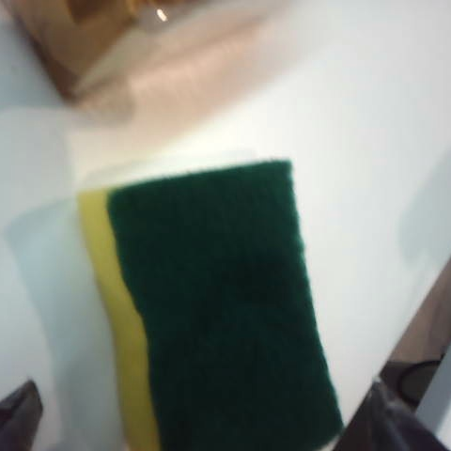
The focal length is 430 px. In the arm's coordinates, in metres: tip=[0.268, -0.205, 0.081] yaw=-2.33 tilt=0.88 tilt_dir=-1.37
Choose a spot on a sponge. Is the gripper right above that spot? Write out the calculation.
Sponge: pixel (210, 246)
Spot straight below the gripper: (153, 378)
Gap right in the image ≈ 0.013 m
Gap up in the image ≈ 0.037 m
Image right, in the arm's axes = (cos(yaw), sin(yaw)) = (cos(-2.33), sin(-2.33)) = (-0.688, -0.725)
Image up, in the arm's axes = (-sin(yaw), cos(yaw)) = (0.725, -0.688)
Move = gap right × image right + gap up × image up = 0.013 × (-0.688, -0.725) + 0.037 × (0.725, -0.688) = (0.018, -0.035) m
Goal = tip + move = (0.268, -0.205) + (0.018, -0.035) = (0.286, -0.240) m
Distance to move = √(0.018² + (-0.035)²) = 0.039 m
Lined up (within 0.02 m)? 0.039 ≥ 0.02, so no
